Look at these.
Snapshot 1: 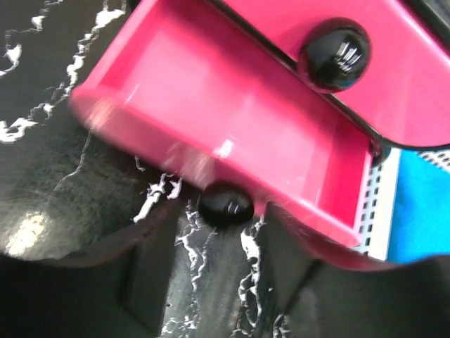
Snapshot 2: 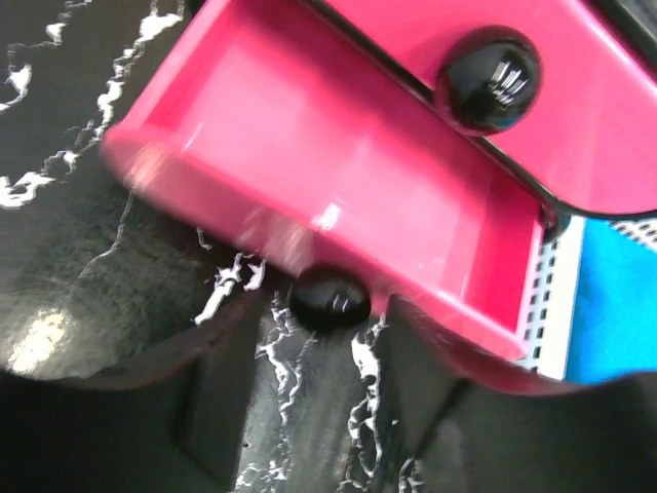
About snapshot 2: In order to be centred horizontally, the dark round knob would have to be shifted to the left.
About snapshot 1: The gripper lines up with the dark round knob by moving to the right.
